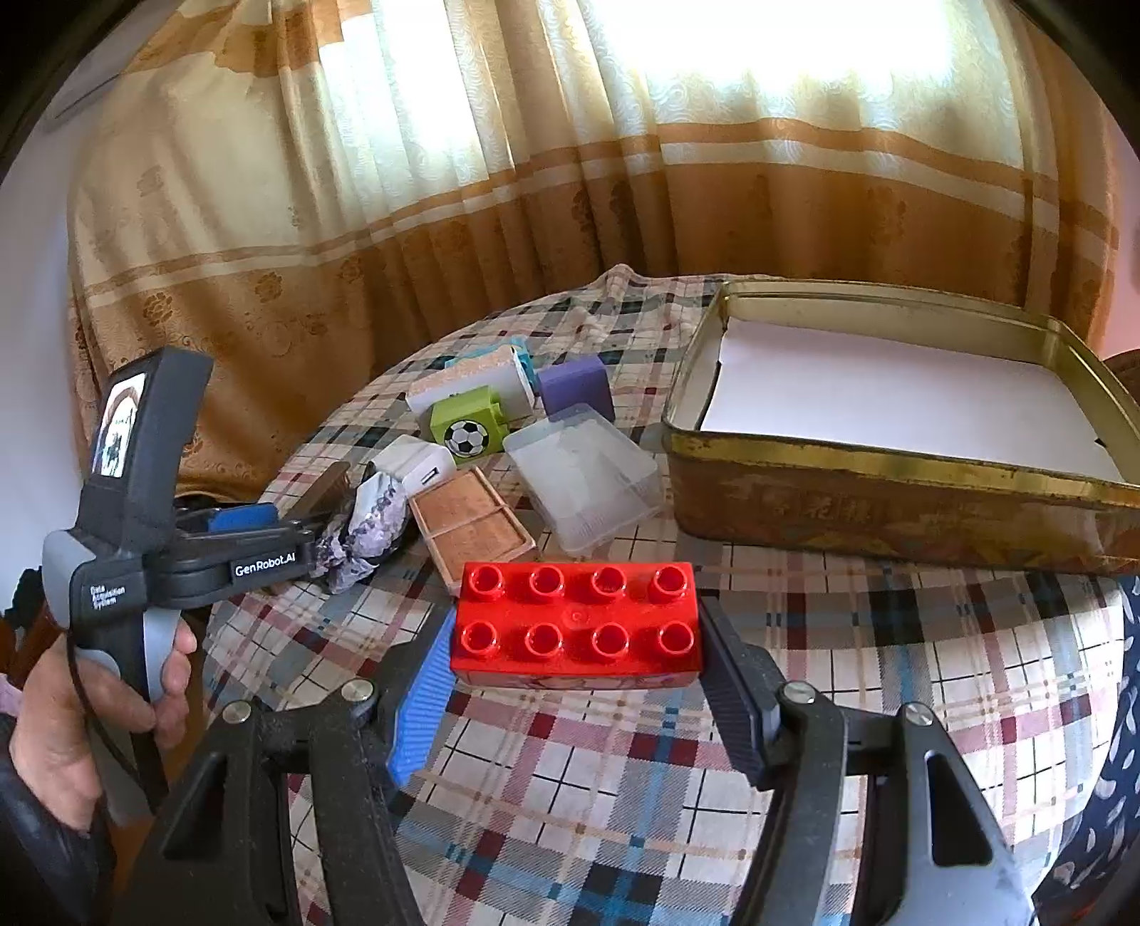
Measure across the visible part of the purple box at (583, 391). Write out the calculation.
Physical size ≈ 3.9 cm
Edges: (542, 399), (608, 387)
Size in the image = √((608 - 542)² + (399 - 387)²) = 67 px
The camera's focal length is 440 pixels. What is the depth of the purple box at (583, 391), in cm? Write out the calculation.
Depth = focal length · physical size / size in the image = 440 · 3.9 / 67 = 25.6 cm
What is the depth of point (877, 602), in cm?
13.6
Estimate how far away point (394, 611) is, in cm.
18.7
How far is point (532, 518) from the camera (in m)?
0.22
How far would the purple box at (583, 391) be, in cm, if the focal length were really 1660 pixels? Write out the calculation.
Depth = focal length · physical size / size in the image = 1660 · 3.9 / 67 = 96.6 cm
